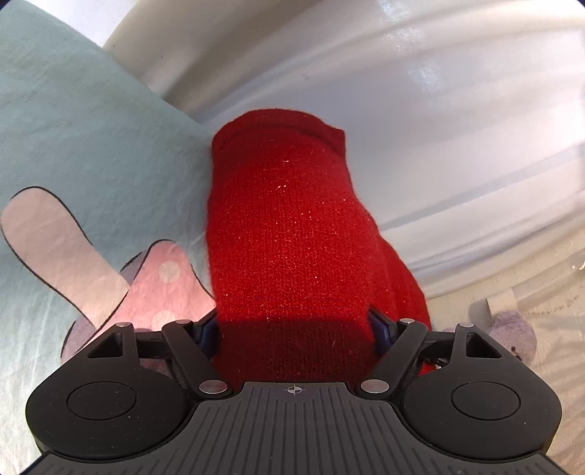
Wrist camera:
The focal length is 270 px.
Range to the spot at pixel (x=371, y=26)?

0.199 metres.

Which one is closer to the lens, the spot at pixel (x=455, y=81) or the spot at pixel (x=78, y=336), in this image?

The spot at pixel (x=78, y=336).

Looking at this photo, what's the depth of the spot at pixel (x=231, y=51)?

0.213 metres.

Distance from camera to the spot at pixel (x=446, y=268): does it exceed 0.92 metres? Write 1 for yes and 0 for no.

0

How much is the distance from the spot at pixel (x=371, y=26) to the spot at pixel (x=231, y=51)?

0.141 metres.

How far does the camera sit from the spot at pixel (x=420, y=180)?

0.393 metres.

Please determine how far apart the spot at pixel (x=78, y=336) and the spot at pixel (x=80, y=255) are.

0.039 metres.

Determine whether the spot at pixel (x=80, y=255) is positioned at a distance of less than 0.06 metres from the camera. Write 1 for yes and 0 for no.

0

